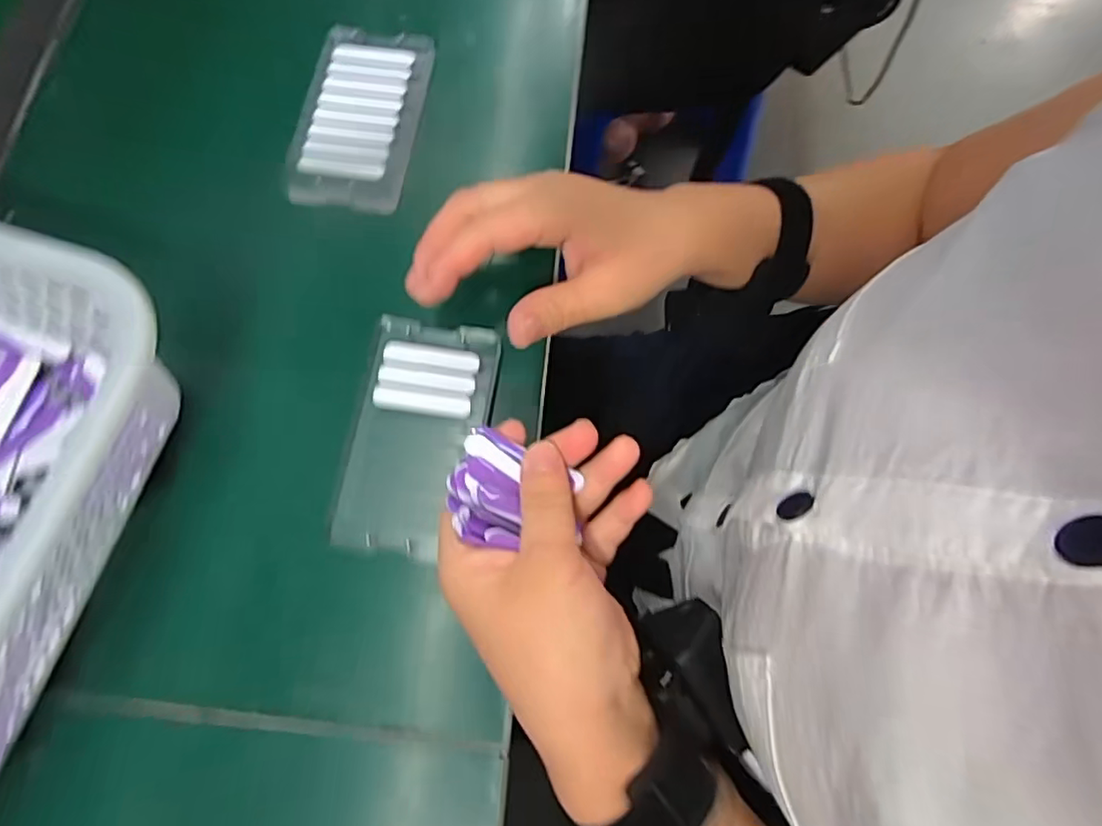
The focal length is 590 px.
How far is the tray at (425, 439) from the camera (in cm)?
29.8
